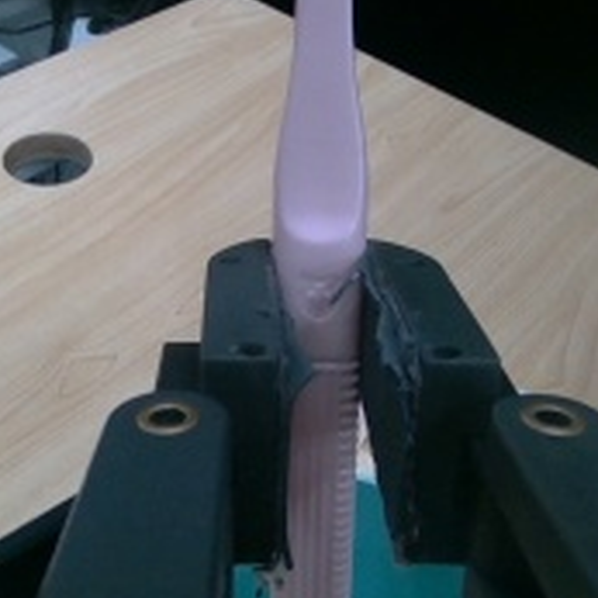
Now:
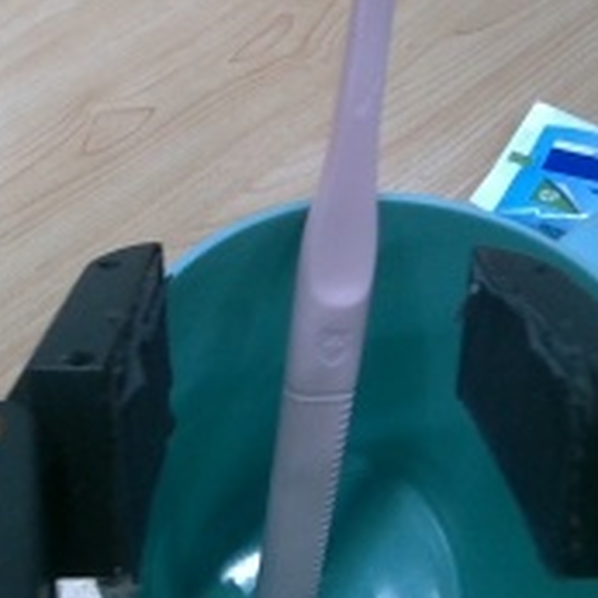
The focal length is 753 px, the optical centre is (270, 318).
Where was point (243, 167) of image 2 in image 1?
hidden
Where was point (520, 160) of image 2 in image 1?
hidden
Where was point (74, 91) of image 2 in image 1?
[51, 342]
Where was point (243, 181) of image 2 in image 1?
hidden
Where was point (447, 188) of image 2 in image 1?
hidden
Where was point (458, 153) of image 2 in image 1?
hidden
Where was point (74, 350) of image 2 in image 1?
on the gripper
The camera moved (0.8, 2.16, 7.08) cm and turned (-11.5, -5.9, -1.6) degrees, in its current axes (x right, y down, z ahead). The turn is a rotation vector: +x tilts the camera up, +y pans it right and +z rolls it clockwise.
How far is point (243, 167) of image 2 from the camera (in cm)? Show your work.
Same point in image 1: hidden, so can't triangulate
Estimated depth ≈ 25.5 cm
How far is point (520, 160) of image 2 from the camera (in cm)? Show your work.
Same point in image 1: hidden, so can't triangulate
Estimated depth ≈ 25.3 cm
